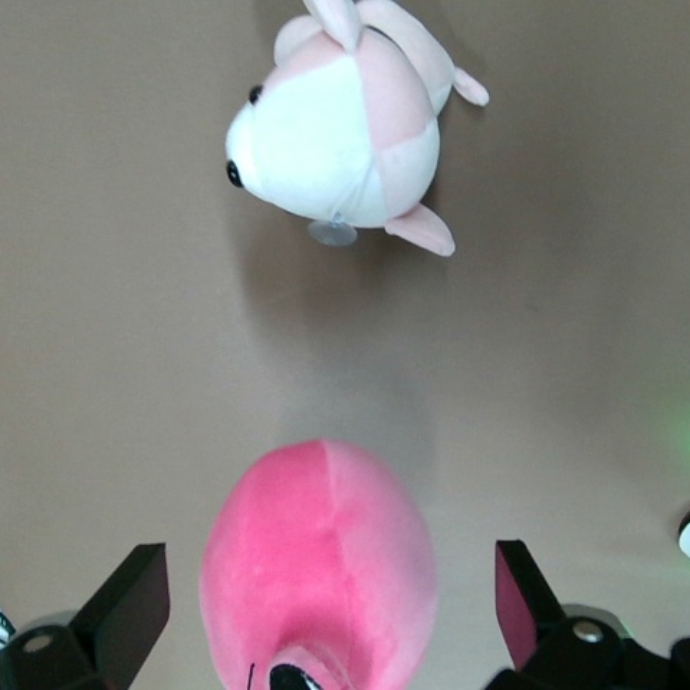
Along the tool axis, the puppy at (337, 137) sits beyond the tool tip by 12.4 cm.
